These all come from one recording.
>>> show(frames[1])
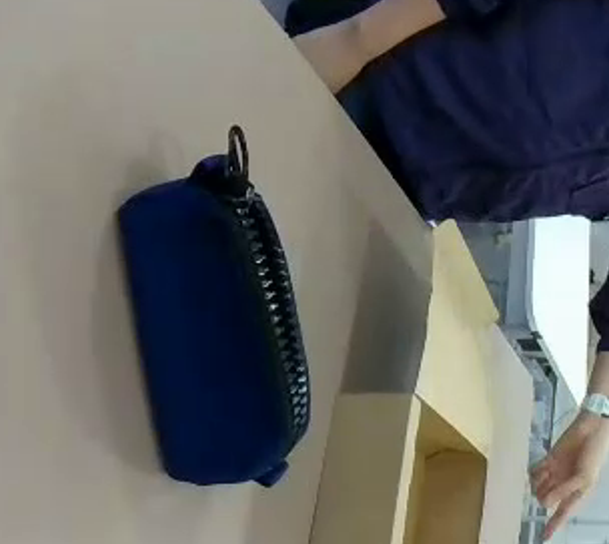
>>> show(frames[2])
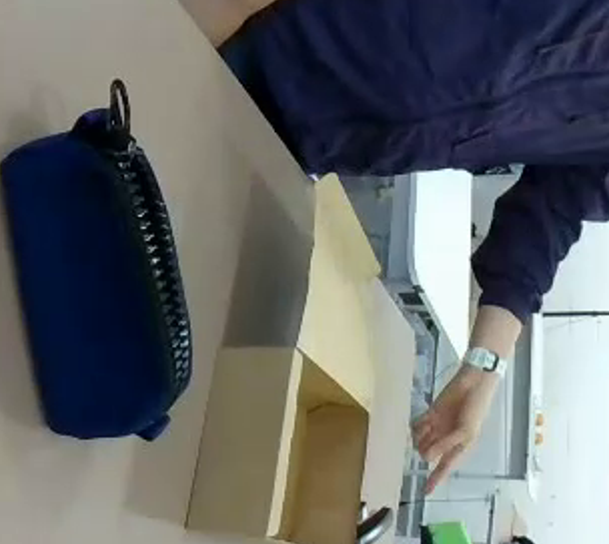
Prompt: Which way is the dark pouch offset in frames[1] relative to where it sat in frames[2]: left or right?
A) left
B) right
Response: B

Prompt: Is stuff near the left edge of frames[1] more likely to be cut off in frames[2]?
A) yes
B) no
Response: A

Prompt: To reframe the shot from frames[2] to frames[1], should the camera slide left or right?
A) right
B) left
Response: B

